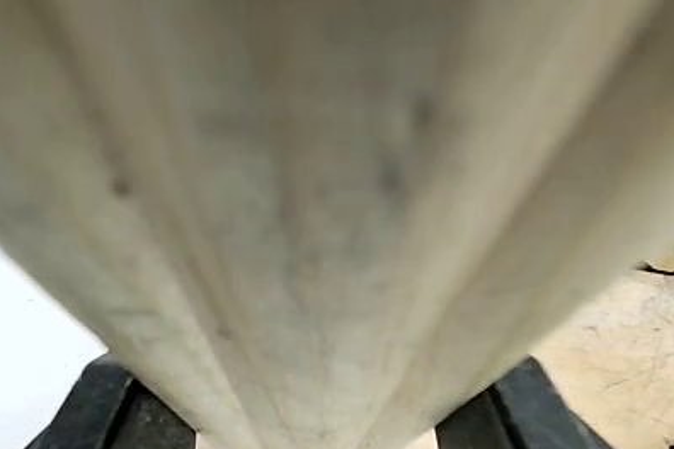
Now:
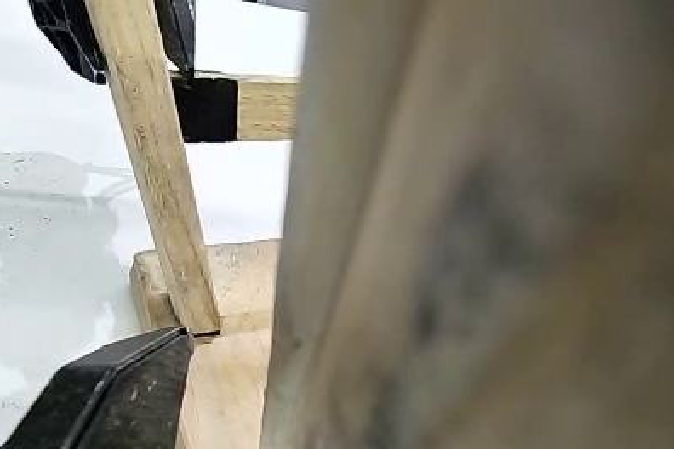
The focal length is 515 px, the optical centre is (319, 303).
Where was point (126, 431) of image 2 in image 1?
on the gripper
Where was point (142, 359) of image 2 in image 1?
on the gripper
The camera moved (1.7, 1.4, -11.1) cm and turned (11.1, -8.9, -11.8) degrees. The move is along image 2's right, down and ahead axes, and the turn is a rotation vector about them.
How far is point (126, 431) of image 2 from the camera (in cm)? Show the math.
Same point in image 1: it moves with the camera, so can't triangulate
Depth by eye: about 7.2 cm
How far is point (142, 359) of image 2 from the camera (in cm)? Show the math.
Same point in image 1: it moves with the camera, so can't triangulate
Depth by eye: about 8.0 cm
